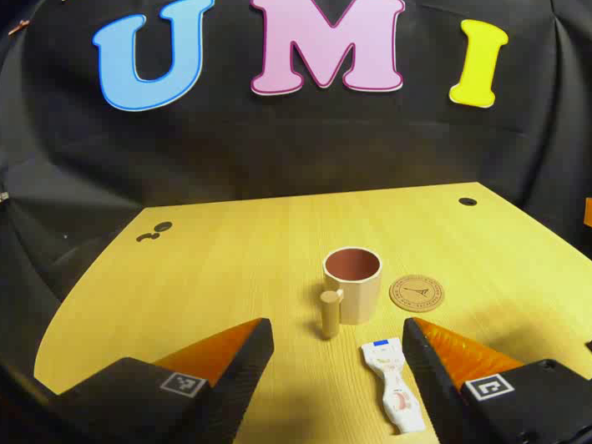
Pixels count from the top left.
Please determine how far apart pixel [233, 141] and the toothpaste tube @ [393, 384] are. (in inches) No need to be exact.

Straight line: 25 in.

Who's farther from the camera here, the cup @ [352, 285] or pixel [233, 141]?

I'd go with pixel [233, 141].

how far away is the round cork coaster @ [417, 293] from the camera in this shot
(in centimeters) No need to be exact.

Close to 37 cm.

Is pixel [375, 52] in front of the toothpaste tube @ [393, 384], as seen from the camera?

no

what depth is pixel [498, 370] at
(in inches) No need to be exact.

Around 3 in.

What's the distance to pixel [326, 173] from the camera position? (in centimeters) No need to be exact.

Pixel [326, 173] sits about 69 cm away.

